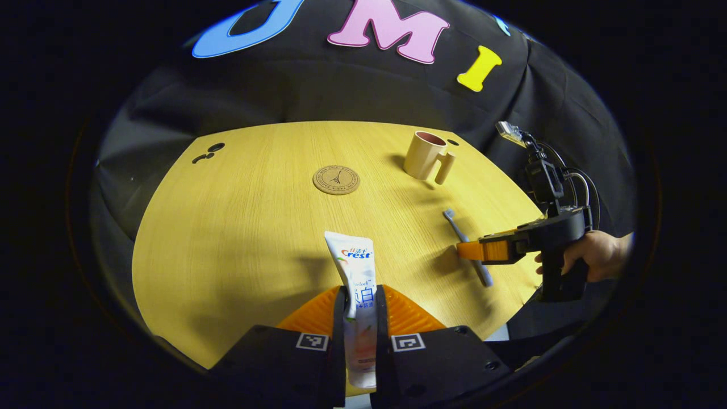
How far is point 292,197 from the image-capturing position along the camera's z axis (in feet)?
0.98

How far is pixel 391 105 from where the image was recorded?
536mm

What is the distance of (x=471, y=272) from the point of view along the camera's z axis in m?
0.25

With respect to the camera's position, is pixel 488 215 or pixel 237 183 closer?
pixel 237 183

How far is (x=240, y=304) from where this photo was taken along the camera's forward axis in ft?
0.52

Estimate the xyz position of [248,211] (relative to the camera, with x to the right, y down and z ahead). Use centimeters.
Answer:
(-19.0, 0.5, 25.8)

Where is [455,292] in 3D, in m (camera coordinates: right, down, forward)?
(0.141, 0.144, 0.225)

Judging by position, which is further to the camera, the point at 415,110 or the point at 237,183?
the point at 415,110

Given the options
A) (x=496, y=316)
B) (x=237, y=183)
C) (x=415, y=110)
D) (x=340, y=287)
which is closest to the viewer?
(x=340, y=287)

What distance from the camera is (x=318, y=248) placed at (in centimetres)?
24.3

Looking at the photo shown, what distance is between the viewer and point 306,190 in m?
0.32

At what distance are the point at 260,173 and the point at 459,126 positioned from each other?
32.95 inches

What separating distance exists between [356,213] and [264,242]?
0.16m

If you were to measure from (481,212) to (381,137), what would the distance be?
14.90 inches

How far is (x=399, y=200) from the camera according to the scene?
1.119ft

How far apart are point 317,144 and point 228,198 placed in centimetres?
27.2

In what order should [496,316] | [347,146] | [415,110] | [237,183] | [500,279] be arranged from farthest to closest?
1. [415,110]
2. [347,146]
3. [237,183]
4. [500,279]
5. [496,316]

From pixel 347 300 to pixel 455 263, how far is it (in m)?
0.22

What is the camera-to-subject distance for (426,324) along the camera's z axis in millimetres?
77

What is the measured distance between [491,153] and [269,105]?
109.8 cm

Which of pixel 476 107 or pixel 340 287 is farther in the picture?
pixel 476 107

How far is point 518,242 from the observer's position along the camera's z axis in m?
0.15

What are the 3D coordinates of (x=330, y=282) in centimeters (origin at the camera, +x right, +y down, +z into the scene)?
(-4.2, 10.5, 21.2)
